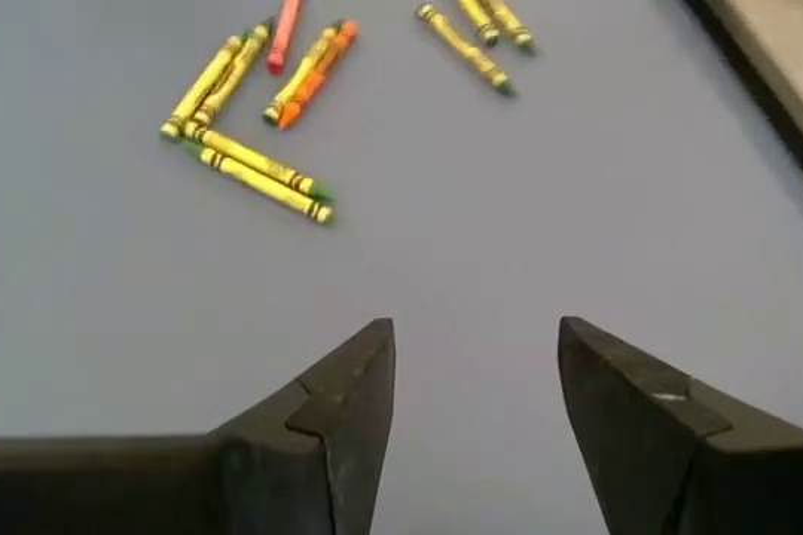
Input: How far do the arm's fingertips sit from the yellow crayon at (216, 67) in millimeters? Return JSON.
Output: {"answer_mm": 258}
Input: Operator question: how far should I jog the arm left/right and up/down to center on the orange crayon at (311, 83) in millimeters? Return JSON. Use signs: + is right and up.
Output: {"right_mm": -84, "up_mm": 56}
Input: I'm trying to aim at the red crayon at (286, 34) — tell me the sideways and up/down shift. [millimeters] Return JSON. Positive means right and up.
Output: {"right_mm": -102, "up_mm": 85}
